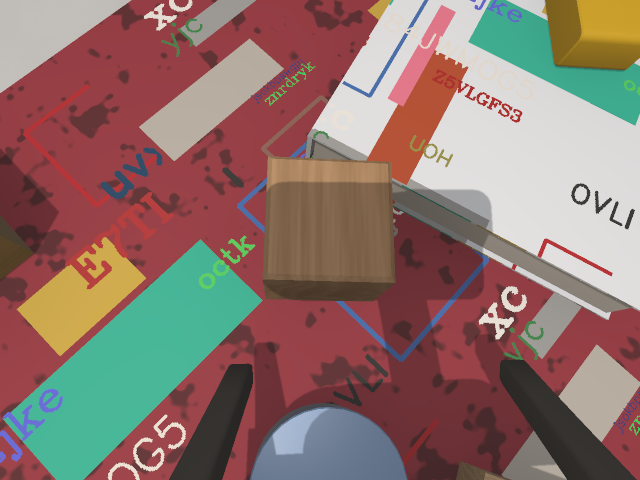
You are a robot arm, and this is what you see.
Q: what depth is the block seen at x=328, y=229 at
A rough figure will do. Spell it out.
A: One hundred thirty-seven millimetres
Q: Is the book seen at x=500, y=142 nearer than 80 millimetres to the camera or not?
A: Nope
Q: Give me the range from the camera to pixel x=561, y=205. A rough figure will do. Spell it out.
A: One hundred sixty-five millimetres
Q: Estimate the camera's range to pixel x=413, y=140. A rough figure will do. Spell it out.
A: One hundred sixty-seven millimetres
